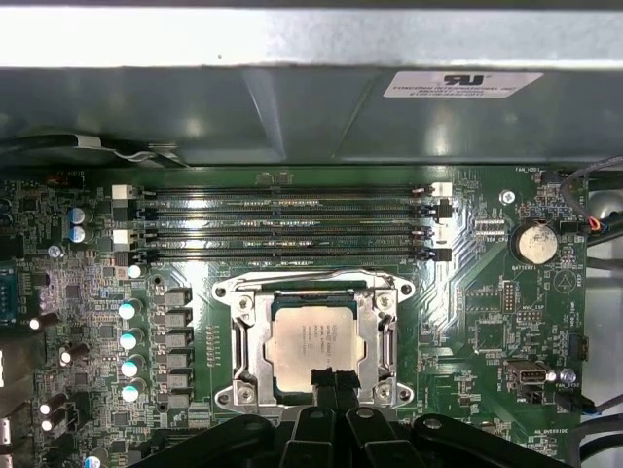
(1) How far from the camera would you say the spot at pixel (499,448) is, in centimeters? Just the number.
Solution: 9.6
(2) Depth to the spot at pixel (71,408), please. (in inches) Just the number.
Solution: 7.5
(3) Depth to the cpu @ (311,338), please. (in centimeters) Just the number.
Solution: 19.1
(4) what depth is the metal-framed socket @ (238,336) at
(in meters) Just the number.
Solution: 0.194
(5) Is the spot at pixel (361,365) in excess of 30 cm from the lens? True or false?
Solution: False
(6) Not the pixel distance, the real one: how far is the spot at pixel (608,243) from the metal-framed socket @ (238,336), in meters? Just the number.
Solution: 0.213
